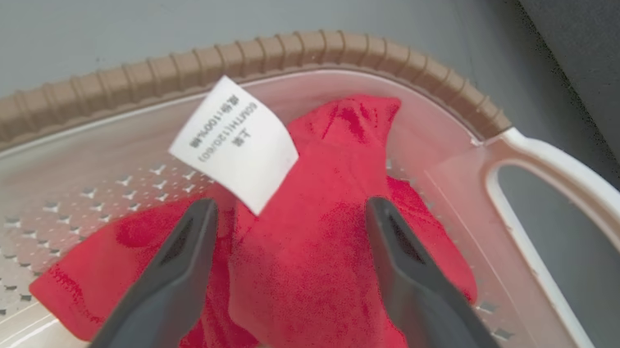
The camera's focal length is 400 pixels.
**how much further back is the red garment at (306, 282) compared to the spot at pixel (396, 248)**
~2.2cm

**What's the camera depth reading for the spot at pixel (456, 87)?**
~13.4cm

**Where in the image can you see the white tag?**
(235, 139)

**Am I right that the spot at pixel (333, 142) is closer to the camera than the spot at pixel (167, 47), or not? Answer yes or no.**
yes

